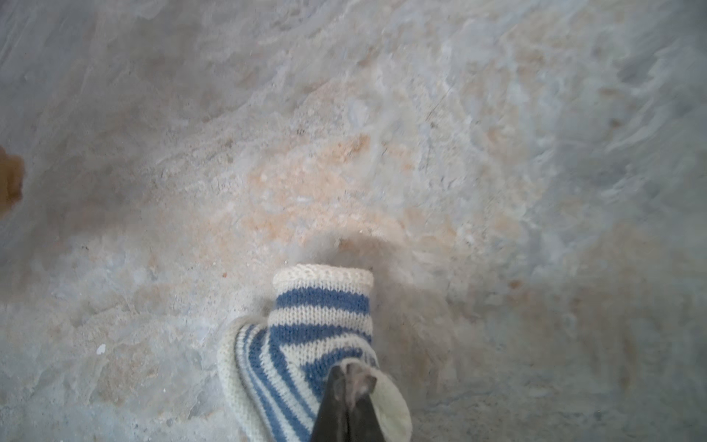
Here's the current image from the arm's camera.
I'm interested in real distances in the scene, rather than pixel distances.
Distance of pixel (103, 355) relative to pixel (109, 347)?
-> 0.8 centimetres.
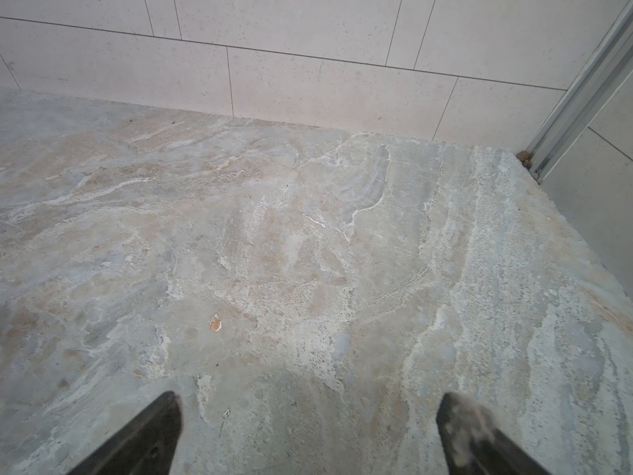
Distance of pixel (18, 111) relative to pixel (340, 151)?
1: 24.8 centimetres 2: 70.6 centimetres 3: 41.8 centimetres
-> 3
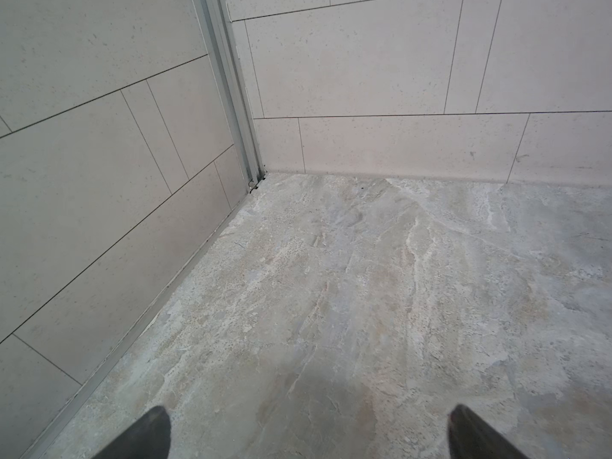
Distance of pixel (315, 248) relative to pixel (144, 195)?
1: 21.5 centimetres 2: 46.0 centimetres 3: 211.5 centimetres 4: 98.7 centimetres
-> 1
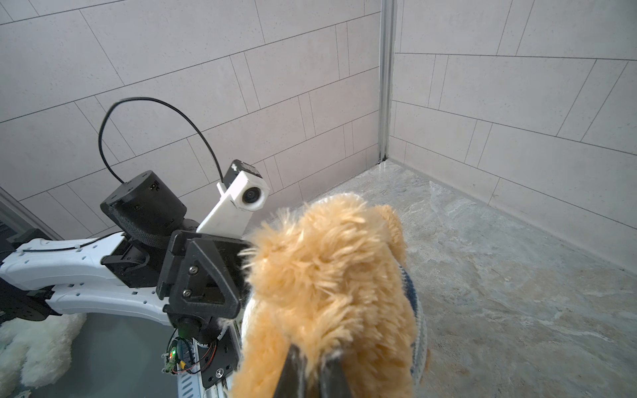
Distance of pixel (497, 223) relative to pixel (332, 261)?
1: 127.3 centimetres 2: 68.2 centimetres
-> 2
